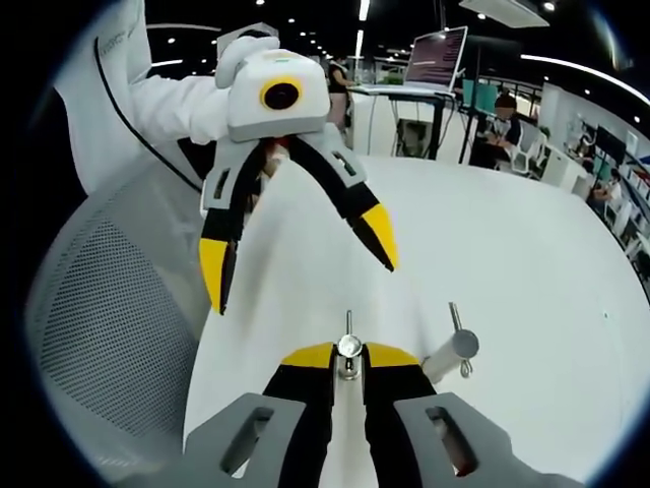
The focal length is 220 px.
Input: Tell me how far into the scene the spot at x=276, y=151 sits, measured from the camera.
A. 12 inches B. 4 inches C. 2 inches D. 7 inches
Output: D
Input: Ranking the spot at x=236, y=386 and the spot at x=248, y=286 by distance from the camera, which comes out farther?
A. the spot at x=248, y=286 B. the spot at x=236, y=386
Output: A
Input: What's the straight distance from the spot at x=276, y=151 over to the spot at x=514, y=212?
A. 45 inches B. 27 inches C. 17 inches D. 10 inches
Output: C
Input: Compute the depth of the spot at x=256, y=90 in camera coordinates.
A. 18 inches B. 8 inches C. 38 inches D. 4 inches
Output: D
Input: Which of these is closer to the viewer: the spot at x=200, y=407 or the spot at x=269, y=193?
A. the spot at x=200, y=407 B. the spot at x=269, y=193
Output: A
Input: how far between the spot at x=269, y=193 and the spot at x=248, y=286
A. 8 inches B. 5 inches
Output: A
